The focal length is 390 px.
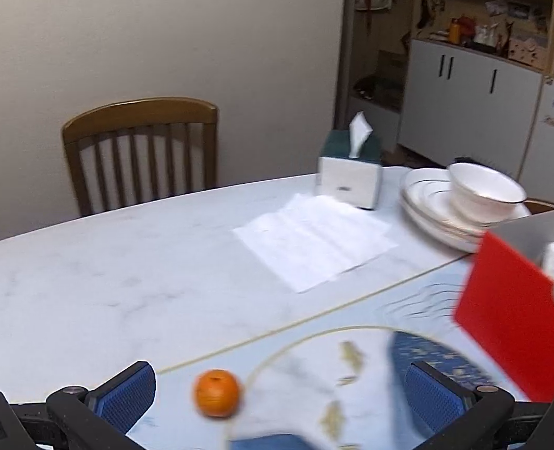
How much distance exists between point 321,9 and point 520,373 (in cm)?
125.6

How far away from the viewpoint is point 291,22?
116.5 centimetres

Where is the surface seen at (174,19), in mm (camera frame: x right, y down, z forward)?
(-293, -604, 997)

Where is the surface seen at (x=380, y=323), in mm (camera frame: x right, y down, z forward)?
(102, 95, 365)

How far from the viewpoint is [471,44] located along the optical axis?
6.980ft

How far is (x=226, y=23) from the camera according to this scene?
1.076m

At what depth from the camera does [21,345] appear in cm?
30.9

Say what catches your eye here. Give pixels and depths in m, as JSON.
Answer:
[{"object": "tissue box", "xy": [349, 170], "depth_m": 0.540}, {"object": "marble table", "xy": [50, 289], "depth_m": 0.382}, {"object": "small orange", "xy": [217, 392], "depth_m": 0.260}, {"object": "bowl", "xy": [467, 206], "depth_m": 0.464}, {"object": "wooden chair", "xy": [139, 154], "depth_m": 1.130}]

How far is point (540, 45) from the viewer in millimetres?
1683

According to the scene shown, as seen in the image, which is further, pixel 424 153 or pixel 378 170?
pixel 424 153

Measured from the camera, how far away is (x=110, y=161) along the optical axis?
109.2 centimetres

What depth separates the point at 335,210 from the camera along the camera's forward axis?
542mm

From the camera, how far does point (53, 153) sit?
995mm

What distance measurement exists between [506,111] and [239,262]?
6.814 ft

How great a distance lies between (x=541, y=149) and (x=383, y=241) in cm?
182.8

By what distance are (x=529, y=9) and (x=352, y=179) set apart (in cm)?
234.0

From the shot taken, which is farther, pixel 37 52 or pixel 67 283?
pixel 37 52

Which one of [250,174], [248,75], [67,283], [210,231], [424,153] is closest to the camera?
[67,283]
